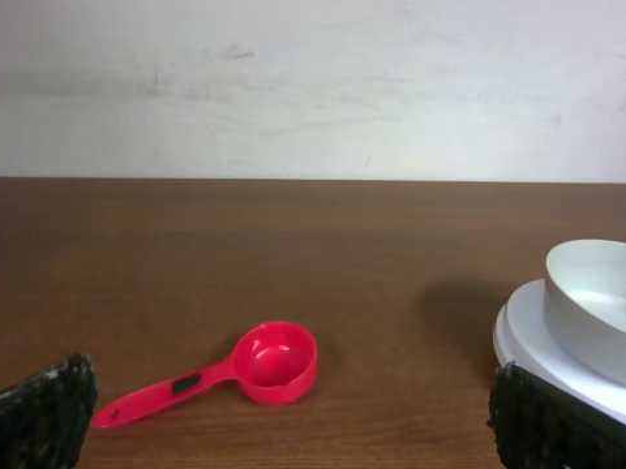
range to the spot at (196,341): 0.333 metres
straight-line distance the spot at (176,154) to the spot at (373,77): 0.292 metres
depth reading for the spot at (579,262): 0.330 metres
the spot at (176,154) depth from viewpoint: 0.598 metres
